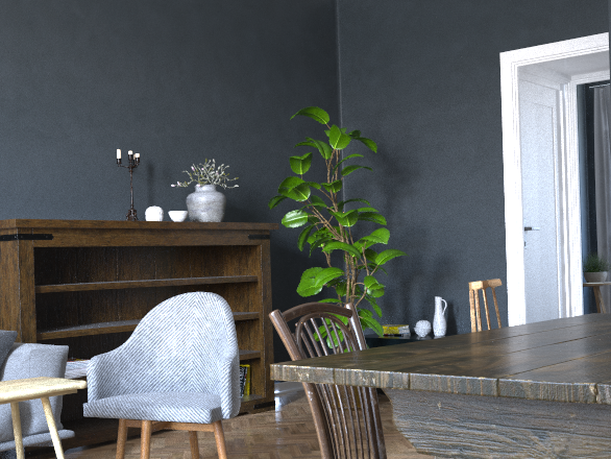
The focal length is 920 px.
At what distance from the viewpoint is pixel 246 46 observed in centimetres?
636

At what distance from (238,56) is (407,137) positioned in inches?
54.6

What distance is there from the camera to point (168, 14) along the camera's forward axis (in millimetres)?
5801

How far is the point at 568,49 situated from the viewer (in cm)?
600

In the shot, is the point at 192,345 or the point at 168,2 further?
the point at 168,2

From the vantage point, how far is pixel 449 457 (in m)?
1.73

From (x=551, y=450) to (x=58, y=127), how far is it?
4043mm

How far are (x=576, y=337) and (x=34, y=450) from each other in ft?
9.99

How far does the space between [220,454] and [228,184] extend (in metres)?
2.95

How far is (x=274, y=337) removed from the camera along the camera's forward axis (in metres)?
6.44

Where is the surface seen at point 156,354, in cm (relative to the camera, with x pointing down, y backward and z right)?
(51, -376, -61)

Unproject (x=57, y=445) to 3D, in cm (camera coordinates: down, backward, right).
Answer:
(71, -296, -81)

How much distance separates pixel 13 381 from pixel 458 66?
434 centimetres

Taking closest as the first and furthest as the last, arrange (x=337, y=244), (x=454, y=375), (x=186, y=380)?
(x=454, y=375) < (x=186, y=380) < (x=337, y=244)

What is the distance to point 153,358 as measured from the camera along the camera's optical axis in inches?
148

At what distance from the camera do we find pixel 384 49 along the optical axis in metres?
6.92

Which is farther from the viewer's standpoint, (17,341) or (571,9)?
(571,9)

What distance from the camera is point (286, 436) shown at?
4.86 metres

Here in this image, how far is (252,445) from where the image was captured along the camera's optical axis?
182 inches

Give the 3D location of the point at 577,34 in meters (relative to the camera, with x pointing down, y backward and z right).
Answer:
(-1.23, -6.01, 1.72)

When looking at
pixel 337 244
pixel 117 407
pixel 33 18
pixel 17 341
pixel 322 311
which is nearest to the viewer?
pixel 322 311

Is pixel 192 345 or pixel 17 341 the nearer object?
pixel 192 345

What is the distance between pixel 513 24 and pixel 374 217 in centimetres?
164
